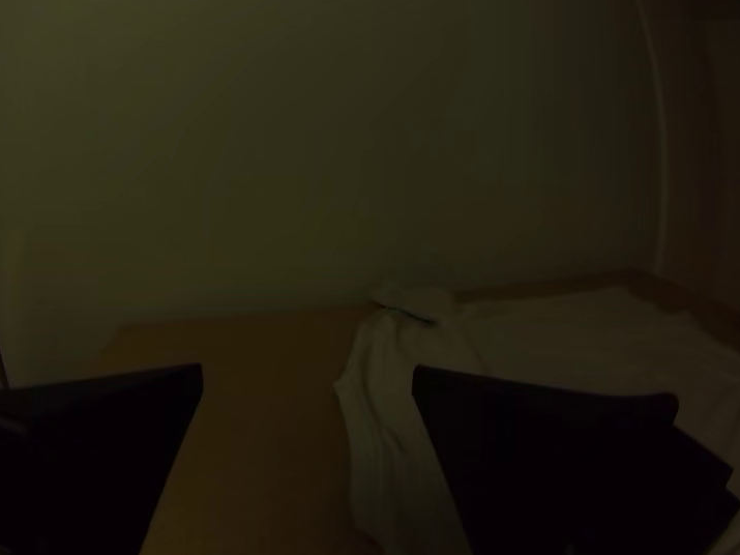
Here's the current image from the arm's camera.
[request] From where this photo was taken, how far away is the spot at (409, 53)? Measure in centimetres. Return JSON.
[reply] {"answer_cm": 53.0}
[request] Find how much deeper the spot at (335, 165) is than the spot at (166, 179) in this image. Measure in centimetres. Return JSON.
[reply] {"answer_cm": 8.3}
[request] Please tell me whether the spot at (384, 473) or the spot at (363, 297) is farther from the camera. Return JSON.
[reply] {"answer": "spot at (363, 297)"}
[request] How far does the camera sit from the spot at (297, 308)? Measure in centimetres. Return JSON.
[reply] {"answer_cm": 60.7}
[request] Find the depth of the spot at (284, 124). Measure in centimetres. Return JSON.
[reply] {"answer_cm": 50.7}
[request] Now find how far the spot at (363, 297) is from the spot at (409, 53). Measure in centimetres. Return JSON.
[reply] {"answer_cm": 44.4}
[request] I want to know how far the spot at (384, 473) is from the spot at (166, 179). Measure in centimetres. Return JSON.
[reply] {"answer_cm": 49.9}
